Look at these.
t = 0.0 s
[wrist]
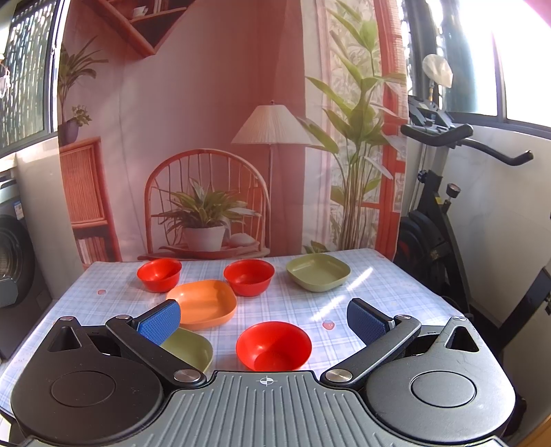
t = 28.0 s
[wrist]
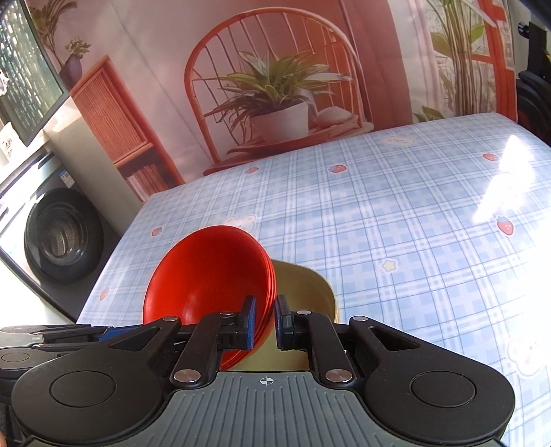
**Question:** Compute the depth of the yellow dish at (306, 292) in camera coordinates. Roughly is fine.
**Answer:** I'd estimate 23 centimeters.

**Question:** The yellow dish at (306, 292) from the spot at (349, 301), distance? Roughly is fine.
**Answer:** Approximately 5 centimeters.

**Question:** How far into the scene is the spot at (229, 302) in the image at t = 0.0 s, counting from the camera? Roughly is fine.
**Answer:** 54 centimeters, roughly.

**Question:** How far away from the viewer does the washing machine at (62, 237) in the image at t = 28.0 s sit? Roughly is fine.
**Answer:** Maybe 113 centimeters.

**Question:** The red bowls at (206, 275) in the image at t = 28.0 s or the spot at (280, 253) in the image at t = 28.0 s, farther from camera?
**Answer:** The farther one is the spot at (280, 253) in the image at t = 28.0 s.

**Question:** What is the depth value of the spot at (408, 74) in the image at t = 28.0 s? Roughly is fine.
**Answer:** Close to 44 centimeters.

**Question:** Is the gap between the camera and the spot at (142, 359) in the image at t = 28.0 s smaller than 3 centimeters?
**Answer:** no

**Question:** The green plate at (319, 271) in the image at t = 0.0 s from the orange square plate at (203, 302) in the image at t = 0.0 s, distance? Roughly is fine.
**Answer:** About 30 centimeters apart.

